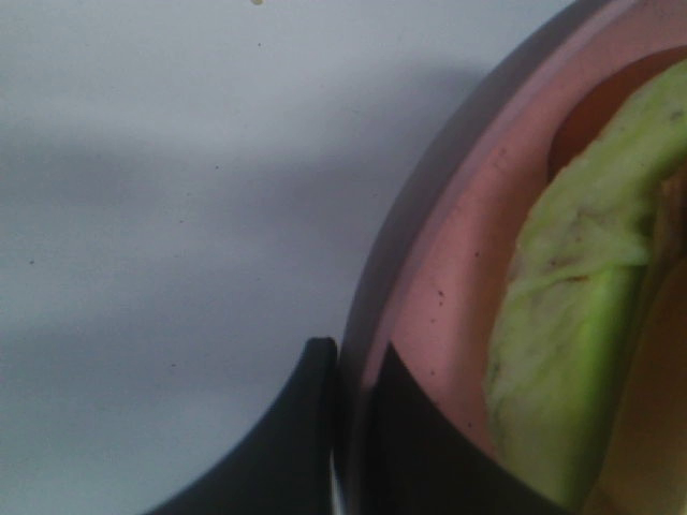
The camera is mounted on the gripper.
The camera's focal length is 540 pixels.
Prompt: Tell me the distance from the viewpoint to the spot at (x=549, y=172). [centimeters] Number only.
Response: 11.5

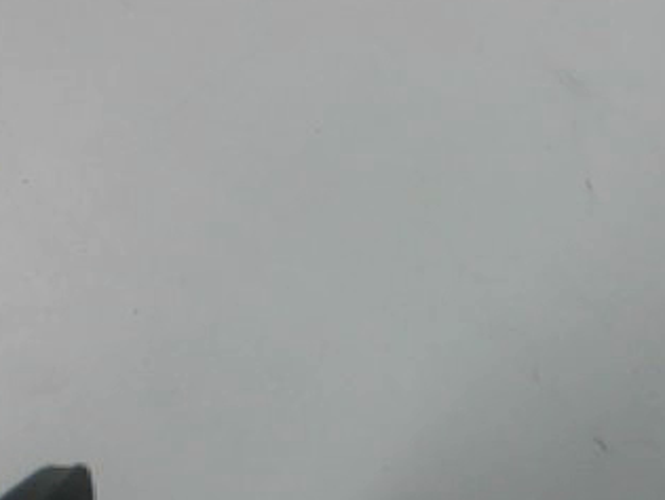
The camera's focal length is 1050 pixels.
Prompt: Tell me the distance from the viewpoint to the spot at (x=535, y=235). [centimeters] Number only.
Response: 33.1

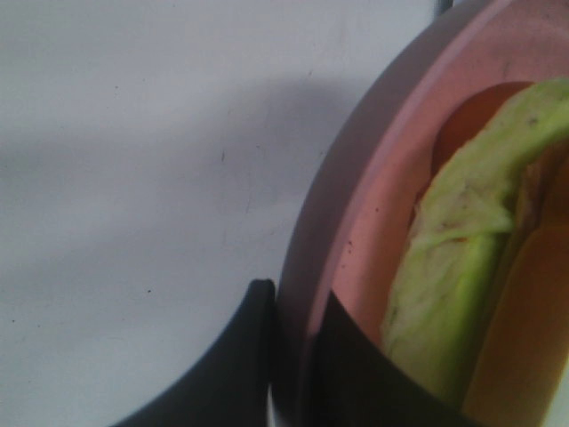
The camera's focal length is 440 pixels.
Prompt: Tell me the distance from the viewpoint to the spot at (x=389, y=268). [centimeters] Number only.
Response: 13.3

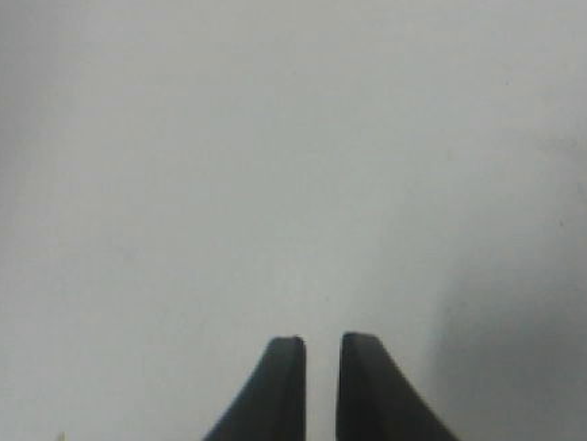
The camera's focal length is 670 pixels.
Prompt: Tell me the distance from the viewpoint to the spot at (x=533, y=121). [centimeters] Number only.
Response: 20.3

